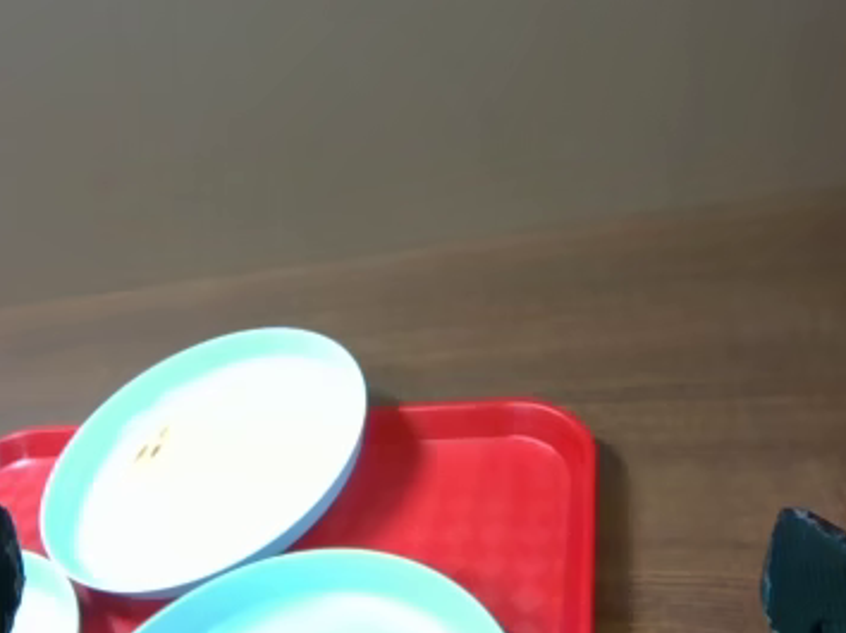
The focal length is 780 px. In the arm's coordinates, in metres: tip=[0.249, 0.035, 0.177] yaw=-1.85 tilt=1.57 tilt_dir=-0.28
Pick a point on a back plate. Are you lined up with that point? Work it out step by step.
Back plate: at (209, 457)
Where the gripper would land if it went straight down: below the picture
Gap right in the picture ~ -0.158 m
Gap up in the picture ~ 0.284 m
Picture right, in the arm's axes = (cos(yaw), sin(yaw)) = (cos(-1.85), sin(-1.85)) = (-0.276, -0.961)
Picture up, in the arm's axes = (-sin(yaw), cos(yaw)) = (0.961, -0.276)
Move = gap right * picture right + gap up * picture up = -0.158 * (-0.276, -0.961) + 0.284 * (0.961, -0.276) = (0.317, 0.073) m
Goal = tip + move = (0.249, 0.035) + (0.317, 0.073) = (0.566, 0.108) m
Length of the move = sqrt(0.317**2 + 0.073**2) = 0.325 m
Lined up (within 0.02 m)? 0.325 >= 0.02, so no
